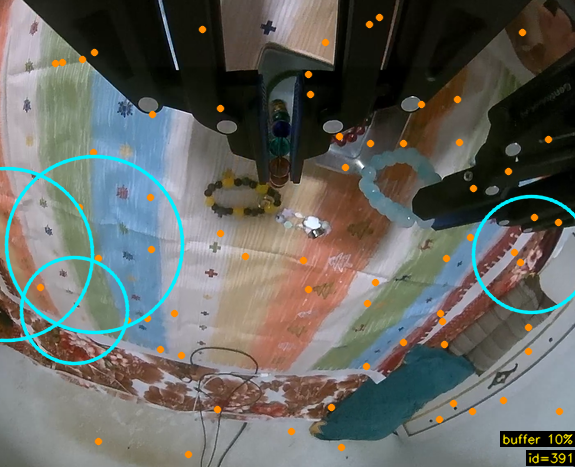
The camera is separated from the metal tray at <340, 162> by twenty-four centimetres.
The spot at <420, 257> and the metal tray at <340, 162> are twenty-six centimetres apart.
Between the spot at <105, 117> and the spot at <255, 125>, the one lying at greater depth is the spot at <105, 117>.
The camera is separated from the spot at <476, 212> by ten centimetres.
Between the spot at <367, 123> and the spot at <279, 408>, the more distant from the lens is the spot at <279, 408>.
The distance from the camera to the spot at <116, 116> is twenty-two centimetres.
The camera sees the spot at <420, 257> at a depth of thirty-nine centimetres.
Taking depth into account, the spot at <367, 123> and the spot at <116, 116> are twenty-nine centimetres apart.
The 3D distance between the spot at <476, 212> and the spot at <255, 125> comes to eleven centimetres.
